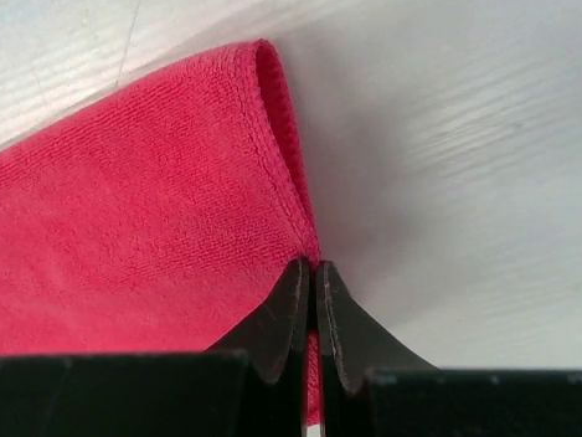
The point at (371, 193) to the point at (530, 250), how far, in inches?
I'd say 2.6 in.
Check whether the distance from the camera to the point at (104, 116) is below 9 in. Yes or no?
Yes.
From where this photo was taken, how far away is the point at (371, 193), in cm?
It's about 18.3 cm away.
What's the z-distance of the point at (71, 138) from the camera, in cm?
17.5 cm, roughly.
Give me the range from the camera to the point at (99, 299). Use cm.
It's about 20.7 cm away.
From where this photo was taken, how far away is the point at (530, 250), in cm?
I'd say 18.2 cm.
